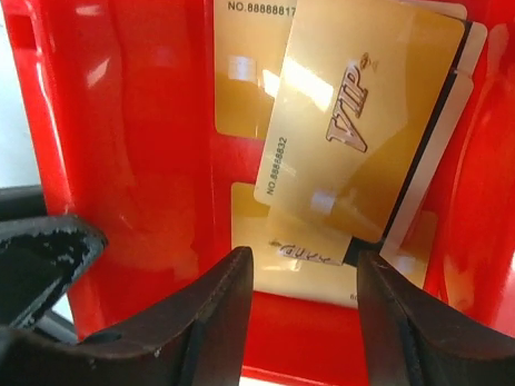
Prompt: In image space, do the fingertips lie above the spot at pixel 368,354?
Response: Yes.

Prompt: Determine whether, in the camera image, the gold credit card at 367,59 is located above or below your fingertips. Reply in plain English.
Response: In the camera image, the gold credit card at 367,59 is above the fingertips.

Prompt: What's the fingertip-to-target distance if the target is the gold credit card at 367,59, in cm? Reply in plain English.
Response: The gold credit card at 367,59 is located 7 cm from the end effector's fingertips.

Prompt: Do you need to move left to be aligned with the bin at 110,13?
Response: Yes

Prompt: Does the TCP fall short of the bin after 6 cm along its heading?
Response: No

